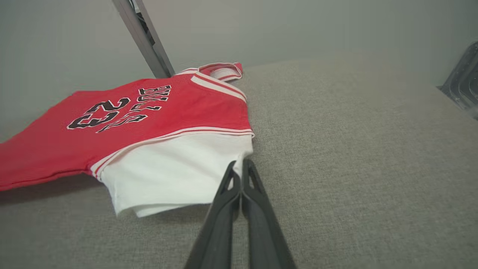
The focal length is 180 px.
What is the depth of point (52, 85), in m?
0.62
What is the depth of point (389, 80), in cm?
24.5
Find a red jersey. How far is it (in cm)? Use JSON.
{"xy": [149, 108], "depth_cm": 25.2}
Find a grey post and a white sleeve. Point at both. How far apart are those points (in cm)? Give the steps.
Grey post: pixel (143, 37), depth ≈ 52.6 cm
White sleeve: pixel (176, 172), depth ≈ 14.5 cm
Difference in the image plane ≈ 40.8 cm
Depth difference = 52.6 - 14.5 = 38.1 cm
Distance = sqrt(difference in the image plane^2 + depth difference^2) = sqrt(40.8^2 + 38.1^2) = 55.8 cm
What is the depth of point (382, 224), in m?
0.14
